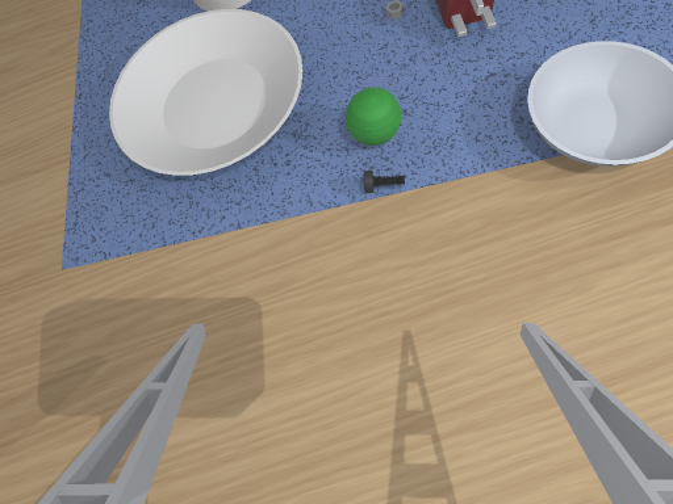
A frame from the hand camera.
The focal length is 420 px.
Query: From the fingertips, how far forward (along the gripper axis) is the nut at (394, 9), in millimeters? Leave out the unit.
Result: 300
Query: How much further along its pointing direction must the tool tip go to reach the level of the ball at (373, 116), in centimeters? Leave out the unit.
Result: 18.1
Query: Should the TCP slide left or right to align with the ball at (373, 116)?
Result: right
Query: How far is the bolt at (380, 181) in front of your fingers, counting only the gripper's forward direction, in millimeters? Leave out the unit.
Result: 172
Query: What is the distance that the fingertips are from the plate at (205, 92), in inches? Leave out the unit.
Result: 11.5
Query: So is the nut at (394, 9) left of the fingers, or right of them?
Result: right
